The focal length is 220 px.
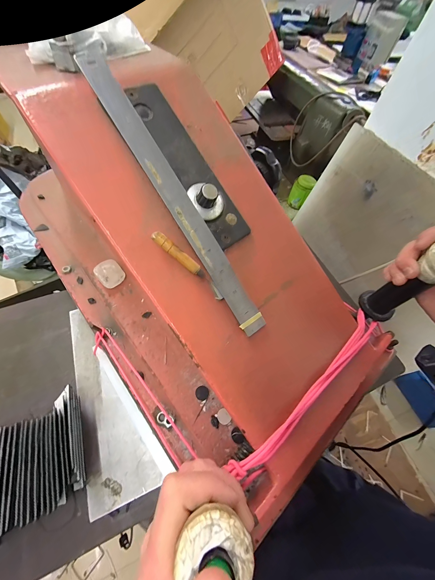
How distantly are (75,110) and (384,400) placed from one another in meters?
1.925

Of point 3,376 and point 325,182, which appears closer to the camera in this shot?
point 3,376

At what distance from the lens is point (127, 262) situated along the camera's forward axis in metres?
0.217

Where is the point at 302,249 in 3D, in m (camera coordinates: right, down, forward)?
(0.111, -0.053, 0.289)

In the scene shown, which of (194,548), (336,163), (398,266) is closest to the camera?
(194,548)

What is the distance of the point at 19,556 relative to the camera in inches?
11.34

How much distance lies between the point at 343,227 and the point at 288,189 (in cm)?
55.9

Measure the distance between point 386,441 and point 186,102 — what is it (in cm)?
159.1

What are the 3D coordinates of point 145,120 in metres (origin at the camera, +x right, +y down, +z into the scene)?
(-0.078, -0.183, 0.240)

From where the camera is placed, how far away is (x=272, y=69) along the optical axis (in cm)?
98.1

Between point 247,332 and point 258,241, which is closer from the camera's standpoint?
point 247,332

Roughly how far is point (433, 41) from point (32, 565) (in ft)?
3.619

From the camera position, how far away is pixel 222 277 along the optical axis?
0.764 feet

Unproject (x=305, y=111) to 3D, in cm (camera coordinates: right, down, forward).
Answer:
(39.0, -79.3, 98.7)

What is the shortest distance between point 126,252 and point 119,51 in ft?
0.873

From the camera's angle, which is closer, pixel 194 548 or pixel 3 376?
pixel 194 548

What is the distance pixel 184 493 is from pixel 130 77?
385 mm

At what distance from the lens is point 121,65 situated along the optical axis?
26.0 cm

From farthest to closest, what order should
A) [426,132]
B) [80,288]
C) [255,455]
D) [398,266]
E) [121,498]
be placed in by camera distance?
[426,132]
[80,288]
[121,498]
[398,266]
[255,455]

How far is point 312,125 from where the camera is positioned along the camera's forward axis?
0.980 m

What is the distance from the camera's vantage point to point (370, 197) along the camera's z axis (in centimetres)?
60.9

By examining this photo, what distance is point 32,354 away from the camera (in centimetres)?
40.8

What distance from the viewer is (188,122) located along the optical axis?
0.858 ft
